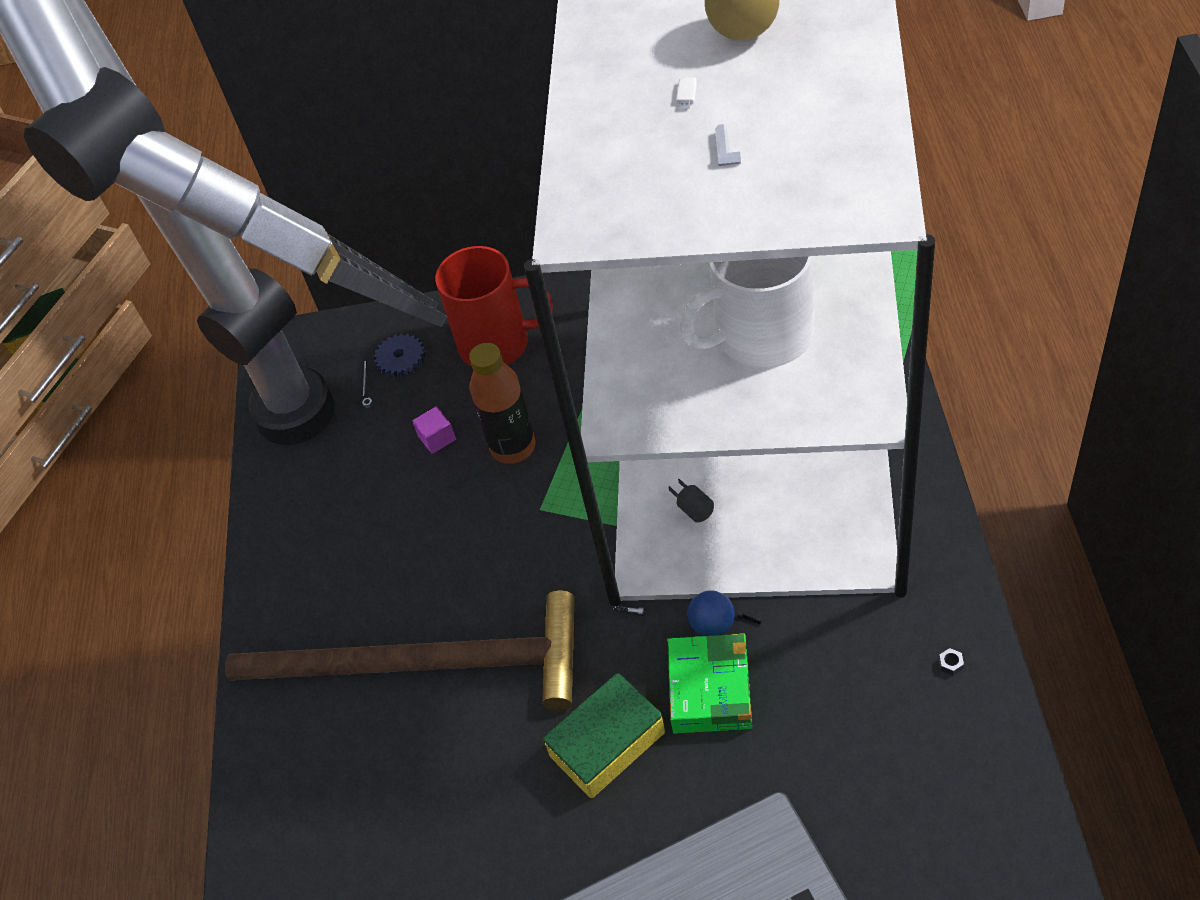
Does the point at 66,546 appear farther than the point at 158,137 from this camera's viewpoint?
Yes

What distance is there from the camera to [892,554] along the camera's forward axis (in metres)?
1.31

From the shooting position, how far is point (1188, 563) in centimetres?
166.0

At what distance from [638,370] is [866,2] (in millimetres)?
344

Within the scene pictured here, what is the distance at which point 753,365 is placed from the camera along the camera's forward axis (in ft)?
3.84

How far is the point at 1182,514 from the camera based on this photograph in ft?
5.42

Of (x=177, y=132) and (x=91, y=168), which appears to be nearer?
(x=91, y=168)

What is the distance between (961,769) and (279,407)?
0.77 metres

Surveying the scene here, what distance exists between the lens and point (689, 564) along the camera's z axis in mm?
1330

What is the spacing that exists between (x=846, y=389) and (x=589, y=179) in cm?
29.0

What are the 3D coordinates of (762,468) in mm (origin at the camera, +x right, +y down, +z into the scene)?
(161, 18, 1384)

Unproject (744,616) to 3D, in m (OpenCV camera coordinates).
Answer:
(0.133, 0.154, 1.293)

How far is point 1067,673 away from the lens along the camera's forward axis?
1965mm

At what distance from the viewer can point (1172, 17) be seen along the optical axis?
274.7 cm

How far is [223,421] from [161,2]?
1.31 m

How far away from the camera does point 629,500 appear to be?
1383 mm

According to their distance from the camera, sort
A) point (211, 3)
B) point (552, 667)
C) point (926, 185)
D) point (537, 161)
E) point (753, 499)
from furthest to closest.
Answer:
point (926, 185) > point (537, 161) > point (211, 3) > point (753, 499) > point (552, 667)
